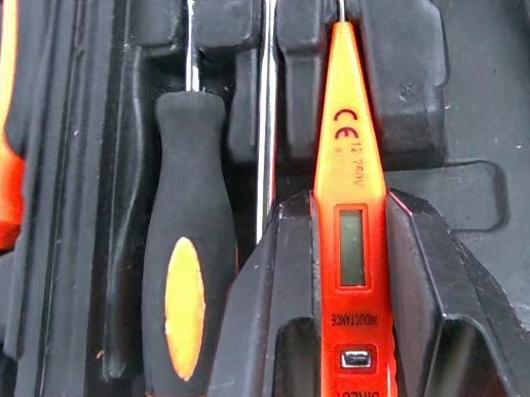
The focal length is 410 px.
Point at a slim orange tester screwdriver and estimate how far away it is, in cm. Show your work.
Position in the image: (350, 156)
Opposite edges: (317, 217), (385, 214)
Size in the image = sqrt((385 - 317)^2 + (217 - 214)^2) = 68 px
Actual size ≈ 1.5 cm
Depth = focal length * actual size / size in the image = 410 * 1.5 / 68 = 9.0 cm
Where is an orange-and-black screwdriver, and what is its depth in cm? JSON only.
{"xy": [188, 285], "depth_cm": 9.2}
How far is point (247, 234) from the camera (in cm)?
10.5
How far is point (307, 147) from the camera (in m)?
0.102
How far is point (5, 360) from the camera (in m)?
0.099
